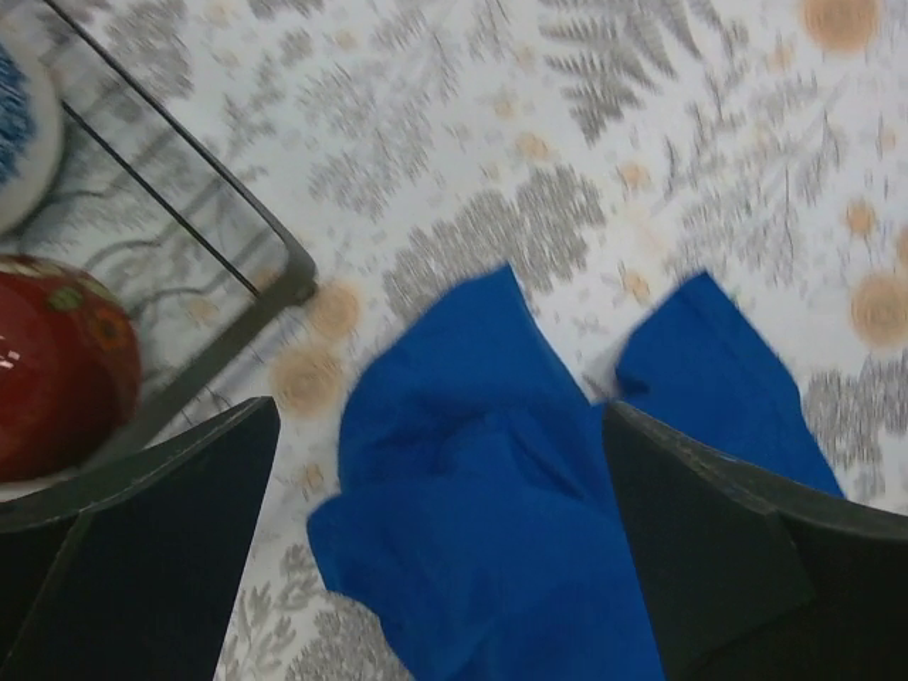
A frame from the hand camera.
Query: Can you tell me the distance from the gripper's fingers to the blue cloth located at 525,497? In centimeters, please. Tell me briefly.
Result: Close to 11 centimetres.
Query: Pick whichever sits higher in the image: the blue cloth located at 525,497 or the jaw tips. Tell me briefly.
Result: In the image, the jaw tips appear higher than the blue cloth located at 525,497.
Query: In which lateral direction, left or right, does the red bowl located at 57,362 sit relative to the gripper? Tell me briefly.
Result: Left, judging by the image.
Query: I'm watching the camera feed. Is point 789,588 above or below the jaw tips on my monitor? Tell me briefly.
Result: Point 789,588 appears below the jaw tips in the shot.
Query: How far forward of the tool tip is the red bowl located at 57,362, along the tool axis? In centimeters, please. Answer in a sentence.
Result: It's 6 centimetres.
